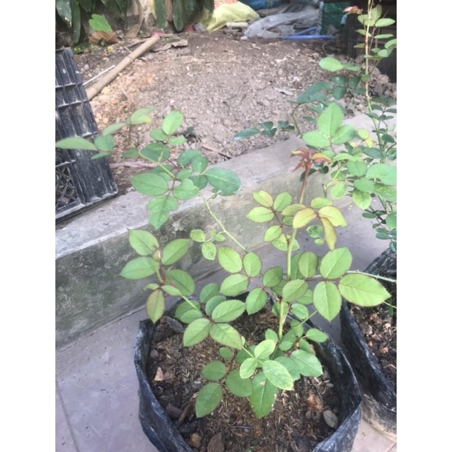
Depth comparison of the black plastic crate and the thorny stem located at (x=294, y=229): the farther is the black plastic crate.
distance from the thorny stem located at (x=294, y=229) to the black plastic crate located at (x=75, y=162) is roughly 56 cm
